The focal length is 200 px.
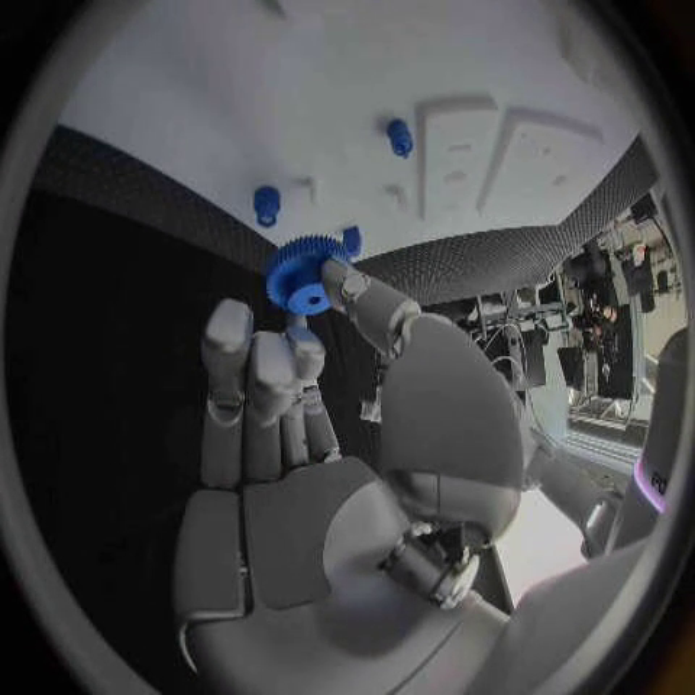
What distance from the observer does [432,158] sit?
0.108 meters

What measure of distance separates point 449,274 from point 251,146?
1.319 ft

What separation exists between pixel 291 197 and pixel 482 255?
1.064 ft

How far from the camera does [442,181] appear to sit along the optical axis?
0.425 feet

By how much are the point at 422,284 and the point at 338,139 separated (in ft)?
1.235

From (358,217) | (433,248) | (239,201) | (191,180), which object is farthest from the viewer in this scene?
(433,248)

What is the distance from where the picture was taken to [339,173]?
128mm

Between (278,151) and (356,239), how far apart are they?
0.365ft

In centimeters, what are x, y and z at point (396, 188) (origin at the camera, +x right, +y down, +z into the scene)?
(4.8, -11.2, 14.8)

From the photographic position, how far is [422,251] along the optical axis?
0.271 meters

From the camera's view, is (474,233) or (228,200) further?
(474,233)

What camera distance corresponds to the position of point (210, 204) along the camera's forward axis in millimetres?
128

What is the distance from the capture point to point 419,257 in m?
0.289

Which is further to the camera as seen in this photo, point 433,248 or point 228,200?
point 433,248

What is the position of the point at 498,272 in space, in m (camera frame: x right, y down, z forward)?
(0.372, -0.140, 0.362)

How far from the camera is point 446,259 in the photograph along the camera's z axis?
301mm

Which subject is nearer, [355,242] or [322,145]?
[322,145]

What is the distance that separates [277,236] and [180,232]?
106 millimetres

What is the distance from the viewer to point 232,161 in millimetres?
97

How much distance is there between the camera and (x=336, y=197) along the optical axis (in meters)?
0.154

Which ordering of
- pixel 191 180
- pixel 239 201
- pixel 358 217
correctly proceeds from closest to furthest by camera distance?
pixel 191 180 < pixel 239 201 < pixel 358 217

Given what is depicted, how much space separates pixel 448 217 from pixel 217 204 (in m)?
0.233

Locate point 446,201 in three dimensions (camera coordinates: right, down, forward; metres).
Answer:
(0.102, -0.114, 0.155)
